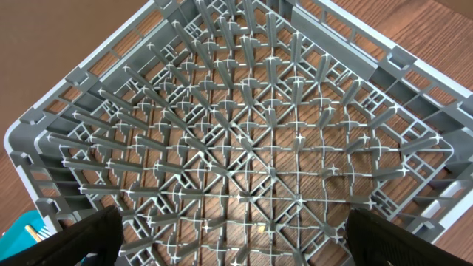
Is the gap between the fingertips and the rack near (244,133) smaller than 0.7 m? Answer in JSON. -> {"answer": true}
